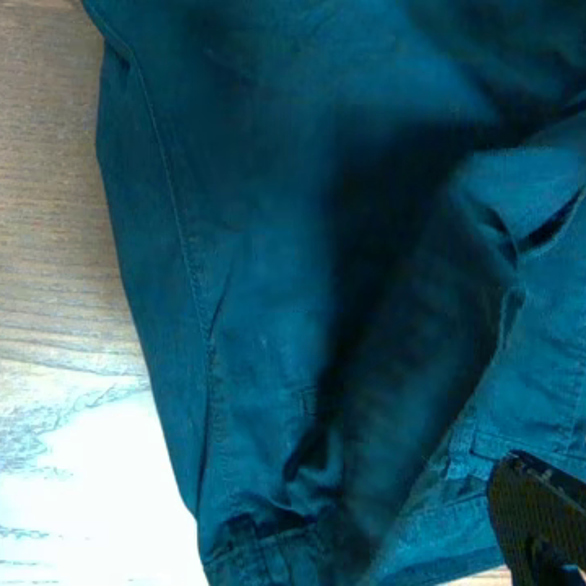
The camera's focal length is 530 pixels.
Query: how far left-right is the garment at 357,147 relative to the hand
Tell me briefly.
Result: 6.1 centimetres right, approximately.
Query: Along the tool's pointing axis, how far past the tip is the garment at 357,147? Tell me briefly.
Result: 21.7 centimetres along the approach axis.
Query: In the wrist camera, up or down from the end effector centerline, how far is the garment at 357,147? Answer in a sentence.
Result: Go 1.8 centimetres up.
